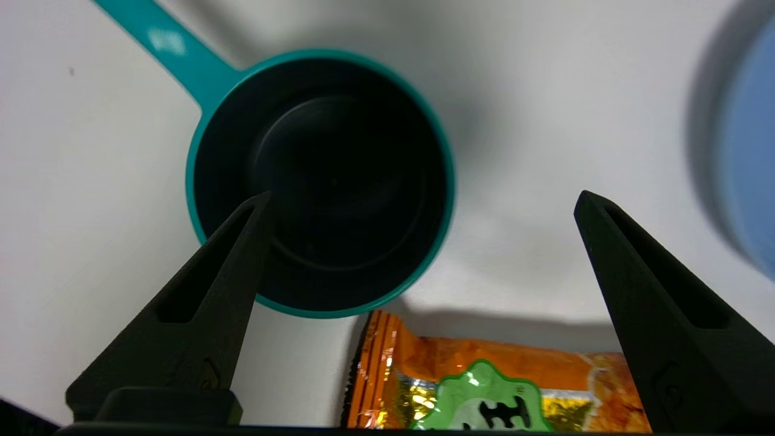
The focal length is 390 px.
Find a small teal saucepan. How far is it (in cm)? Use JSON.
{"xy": [318, 131], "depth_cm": 22.2}
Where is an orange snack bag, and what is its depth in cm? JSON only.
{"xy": [439, 383], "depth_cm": 19.4}
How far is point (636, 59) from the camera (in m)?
0.23
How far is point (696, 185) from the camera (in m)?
0.24
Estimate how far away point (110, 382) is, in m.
0.06
